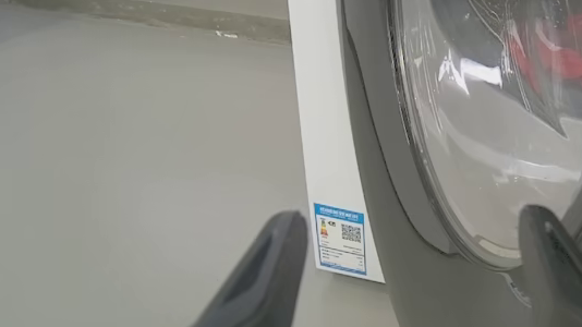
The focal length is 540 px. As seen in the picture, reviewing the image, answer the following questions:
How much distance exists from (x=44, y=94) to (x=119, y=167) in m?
0.295

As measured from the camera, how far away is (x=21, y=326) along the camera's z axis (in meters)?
0.729

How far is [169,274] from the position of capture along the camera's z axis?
780 millimetres

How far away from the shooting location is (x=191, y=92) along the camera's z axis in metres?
1.101

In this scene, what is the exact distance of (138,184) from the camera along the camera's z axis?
0.916m

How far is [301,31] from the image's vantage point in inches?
20.78

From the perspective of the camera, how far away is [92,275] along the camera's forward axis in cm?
78.4

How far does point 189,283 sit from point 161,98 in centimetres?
44.7

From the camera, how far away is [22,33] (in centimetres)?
133.3

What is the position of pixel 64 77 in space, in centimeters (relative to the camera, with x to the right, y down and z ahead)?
(-43.4, -17.1, 117.2)

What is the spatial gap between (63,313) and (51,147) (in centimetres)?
35.5

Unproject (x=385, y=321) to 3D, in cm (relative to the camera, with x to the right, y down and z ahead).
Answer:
(11.9, 20.1, 67.3)

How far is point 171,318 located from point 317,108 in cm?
33.4

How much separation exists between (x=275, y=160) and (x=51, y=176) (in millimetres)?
344

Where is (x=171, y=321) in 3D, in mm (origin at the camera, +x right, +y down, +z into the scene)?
(-139, 194, 718)

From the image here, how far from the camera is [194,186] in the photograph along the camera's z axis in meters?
0.902

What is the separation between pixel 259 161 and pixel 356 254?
293 millimetres

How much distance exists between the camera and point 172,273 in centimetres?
78.2
